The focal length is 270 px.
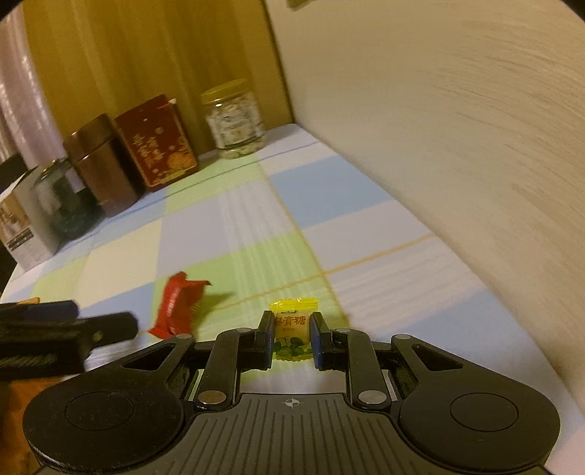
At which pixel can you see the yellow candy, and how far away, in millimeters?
(293, 331), 131 millimeters

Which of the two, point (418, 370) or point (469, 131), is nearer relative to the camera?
point (418, 370)

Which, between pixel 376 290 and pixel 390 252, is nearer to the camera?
pixel 376 290

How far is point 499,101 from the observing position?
111 millimetres

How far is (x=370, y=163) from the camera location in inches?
12.89

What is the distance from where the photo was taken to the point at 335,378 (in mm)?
170

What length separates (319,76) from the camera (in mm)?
350

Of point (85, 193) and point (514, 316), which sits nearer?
point (514, 316)

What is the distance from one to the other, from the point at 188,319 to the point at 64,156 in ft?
1.660

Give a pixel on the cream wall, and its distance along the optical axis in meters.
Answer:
(457, 146), 0.170 meters

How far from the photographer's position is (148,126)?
399 millimetres

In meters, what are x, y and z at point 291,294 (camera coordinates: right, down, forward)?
(0.001, 0.035, 0.232)

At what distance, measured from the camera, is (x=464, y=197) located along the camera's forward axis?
0.609 feet

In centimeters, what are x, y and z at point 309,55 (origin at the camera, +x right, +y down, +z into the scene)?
(2.9, -30.6, 34.2)

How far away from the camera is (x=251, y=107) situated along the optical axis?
441mm

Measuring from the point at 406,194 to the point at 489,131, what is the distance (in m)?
0.142

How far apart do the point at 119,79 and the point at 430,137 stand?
1.844 feet

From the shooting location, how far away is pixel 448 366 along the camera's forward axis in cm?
6.9

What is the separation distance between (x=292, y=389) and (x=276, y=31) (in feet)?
1.921
